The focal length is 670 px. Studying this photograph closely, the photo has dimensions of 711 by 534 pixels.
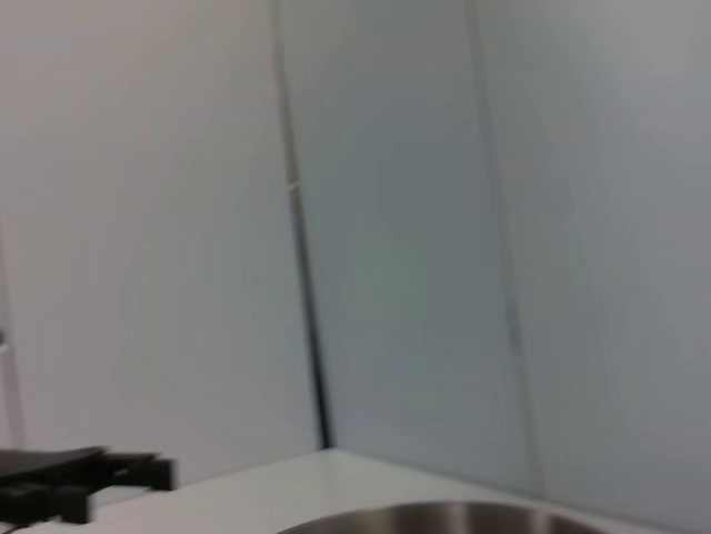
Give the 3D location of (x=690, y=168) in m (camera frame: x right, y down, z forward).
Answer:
(0.255, -0.078, 0.529)

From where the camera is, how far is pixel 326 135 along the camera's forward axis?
3.126 feet

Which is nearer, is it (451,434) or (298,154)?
(451,434)

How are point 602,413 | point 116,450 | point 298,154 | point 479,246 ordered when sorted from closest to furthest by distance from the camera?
point 602,413, point 479,246, point 116,450, point 298,154

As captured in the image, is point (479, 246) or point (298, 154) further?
point (298, 154)

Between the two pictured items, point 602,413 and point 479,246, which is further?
point 479,246

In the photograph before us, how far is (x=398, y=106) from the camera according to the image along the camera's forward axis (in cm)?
81.5

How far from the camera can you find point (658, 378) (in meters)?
0.574

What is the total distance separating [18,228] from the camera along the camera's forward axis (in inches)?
32.18

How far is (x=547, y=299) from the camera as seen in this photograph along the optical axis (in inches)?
26.06

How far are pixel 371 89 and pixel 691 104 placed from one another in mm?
423

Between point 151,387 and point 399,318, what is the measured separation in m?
0.342

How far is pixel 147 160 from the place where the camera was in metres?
0.903

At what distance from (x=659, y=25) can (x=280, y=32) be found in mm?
620

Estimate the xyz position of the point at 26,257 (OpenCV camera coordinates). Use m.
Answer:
(-0.407, -0.013, 0.821)

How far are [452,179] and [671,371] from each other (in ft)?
1.005

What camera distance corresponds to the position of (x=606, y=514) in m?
0.636

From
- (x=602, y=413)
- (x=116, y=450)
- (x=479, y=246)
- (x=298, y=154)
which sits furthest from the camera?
(x=298, y=154)

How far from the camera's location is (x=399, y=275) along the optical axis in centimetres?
85.4

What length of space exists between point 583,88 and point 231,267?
0.551 metres

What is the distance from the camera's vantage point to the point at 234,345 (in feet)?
3.162

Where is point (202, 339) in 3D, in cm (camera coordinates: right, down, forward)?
(-22.3, 9.9, 93.7)

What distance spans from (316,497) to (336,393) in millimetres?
231
